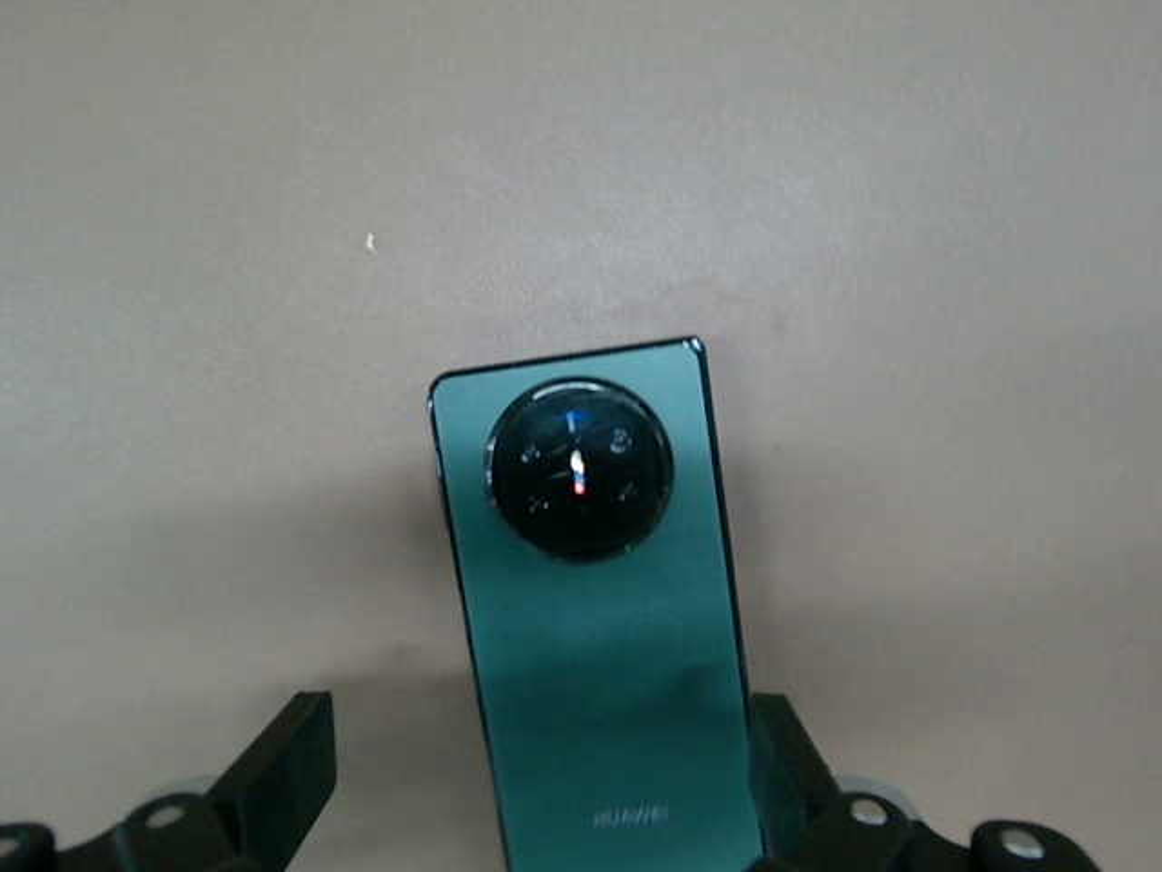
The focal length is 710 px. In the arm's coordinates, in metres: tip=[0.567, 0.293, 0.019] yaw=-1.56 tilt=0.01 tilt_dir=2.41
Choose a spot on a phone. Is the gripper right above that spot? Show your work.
Phone: at (592, 600)
Going straight down, the gripper lands at: (547, 679)
Gap right in the image ≈ 0.012 m
Gap up in the image ≈ 0.021 m
Image right, in the arm's axes = (cos(yaw), sin(yaw)) = (cos(-1.56), sin(-1.56)) = (0.011, -1.000)
Image up, in the arm's axes = (-sin(yaw), cos(yaw)) = (1.000, 0.011)
Move = gap right · image right + gap up · image up = 0.012 · (0.011, -1.000) + 0.021 · (1.000, 0.011) = (0.021, -0.012) m
New position = tip + move = (0.567, 0.293) + (0.021, -0.012) = (0.588, 0.281) m
Distance to move = √(0.021² + (-0.012)²) = 0.024 m
Lined up (within 0.02 m)? 0.024 ≥ 0.02, so no
